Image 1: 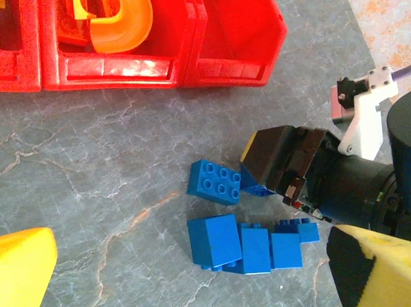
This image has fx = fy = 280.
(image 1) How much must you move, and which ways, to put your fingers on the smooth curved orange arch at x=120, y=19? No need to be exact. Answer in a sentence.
The move is 62 millimeters to the left, 60 millimeters up and 198 millimeters forward.
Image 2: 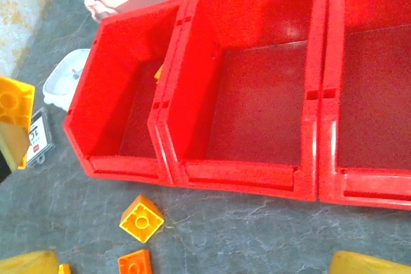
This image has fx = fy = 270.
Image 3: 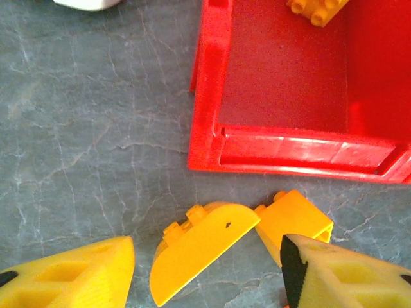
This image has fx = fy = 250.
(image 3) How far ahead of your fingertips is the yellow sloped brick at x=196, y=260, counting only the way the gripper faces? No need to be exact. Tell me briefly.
Approximately 16 millimeters.
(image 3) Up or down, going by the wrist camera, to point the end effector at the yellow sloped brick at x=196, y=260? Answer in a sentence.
Head down to aim at the yellow sloped brick at x=196, y=260.
